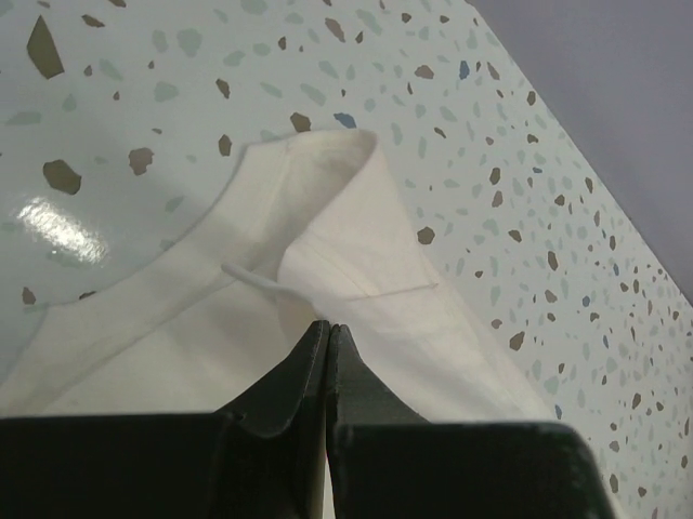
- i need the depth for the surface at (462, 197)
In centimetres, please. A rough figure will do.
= 37
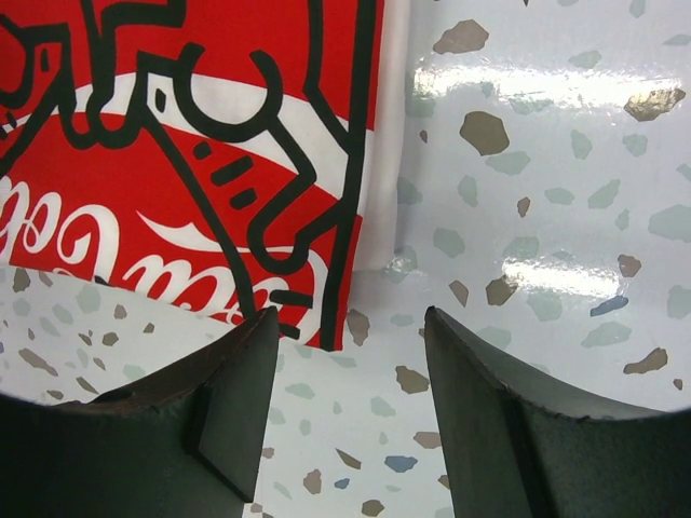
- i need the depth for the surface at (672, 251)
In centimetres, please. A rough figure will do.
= 18
